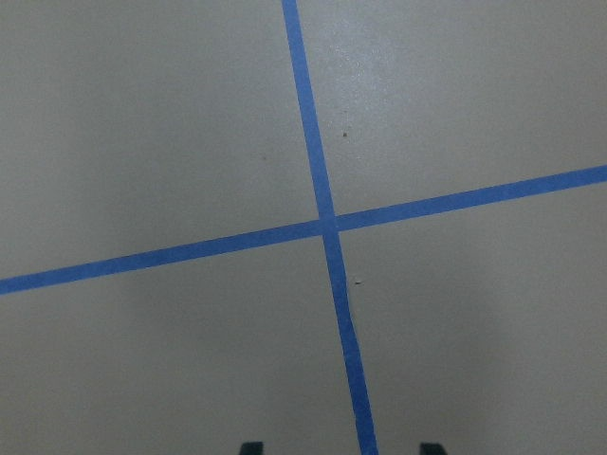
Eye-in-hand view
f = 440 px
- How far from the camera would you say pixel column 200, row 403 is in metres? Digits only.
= 0.262
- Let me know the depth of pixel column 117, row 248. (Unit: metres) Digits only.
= 0.284
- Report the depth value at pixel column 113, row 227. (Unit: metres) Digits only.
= 0.287
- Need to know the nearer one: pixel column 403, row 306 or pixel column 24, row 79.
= pixel column 403, row 306
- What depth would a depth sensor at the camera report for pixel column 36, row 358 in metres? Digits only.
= 0.275
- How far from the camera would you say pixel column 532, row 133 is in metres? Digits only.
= 0.275
